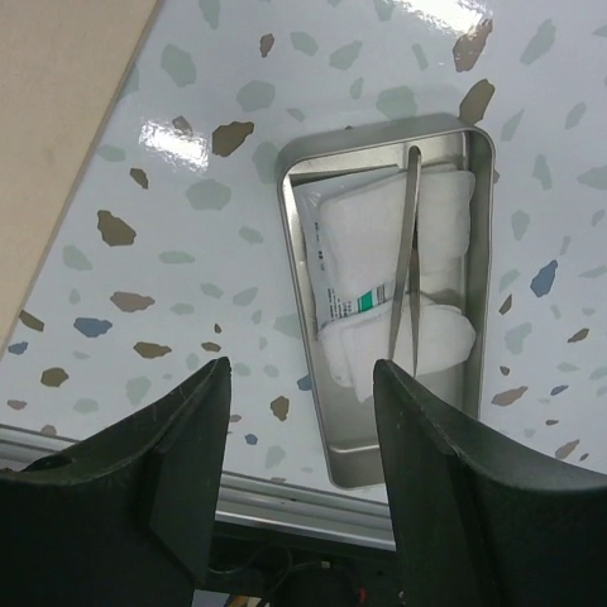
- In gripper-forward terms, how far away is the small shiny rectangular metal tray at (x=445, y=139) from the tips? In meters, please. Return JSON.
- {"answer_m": 0.116}
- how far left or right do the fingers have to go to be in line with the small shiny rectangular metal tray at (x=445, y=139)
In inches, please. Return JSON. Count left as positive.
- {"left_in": -2.5}
